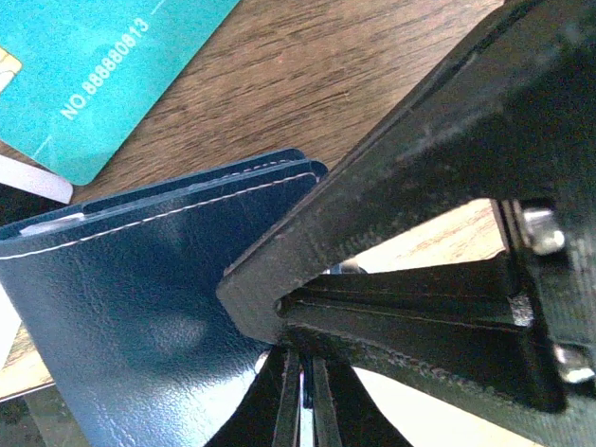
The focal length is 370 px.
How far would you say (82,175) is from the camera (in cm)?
8.6

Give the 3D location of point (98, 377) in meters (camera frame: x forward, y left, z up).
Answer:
(0.085, 0.046, -0.035)

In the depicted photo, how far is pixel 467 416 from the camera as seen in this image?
0.618 ft

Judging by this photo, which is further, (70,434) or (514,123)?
(70,434)

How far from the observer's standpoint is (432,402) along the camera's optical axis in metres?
0.17

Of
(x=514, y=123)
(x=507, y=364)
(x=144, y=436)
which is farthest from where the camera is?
(x=144, y=436)

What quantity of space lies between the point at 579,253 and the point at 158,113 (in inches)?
3.44

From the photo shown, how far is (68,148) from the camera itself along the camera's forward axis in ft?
0.27

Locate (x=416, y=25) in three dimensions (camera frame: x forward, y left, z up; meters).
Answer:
(0.110, -0.035, 0.059)

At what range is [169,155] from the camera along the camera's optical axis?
0.09m

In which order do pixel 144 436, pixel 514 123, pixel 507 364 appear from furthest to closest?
pixel 144 436, pixel 507 364, pixel 514 123

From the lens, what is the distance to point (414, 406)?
16.8 centimetres

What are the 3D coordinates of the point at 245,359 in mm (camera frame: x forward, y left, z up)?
(95, 13, -35)

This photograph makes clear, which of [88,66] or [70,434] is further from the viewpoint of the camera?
[70,434]

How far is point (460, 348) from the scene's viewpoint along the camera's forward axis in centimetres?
6.5

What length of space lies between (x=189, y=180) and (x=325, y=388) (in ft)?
0.19

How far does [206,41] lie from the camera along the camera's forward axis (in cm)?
8.9

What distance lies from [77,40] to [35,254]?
4.5 cm

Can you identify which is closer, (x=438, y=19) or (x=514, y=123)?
(x=514, y=123)

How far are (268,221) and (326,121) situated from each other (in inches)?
1.53

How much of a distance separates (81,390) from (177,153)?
0.199ft

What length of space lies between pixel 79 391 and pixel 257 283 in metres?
0.05

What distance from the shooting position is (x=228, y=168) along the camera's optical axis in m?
0.10
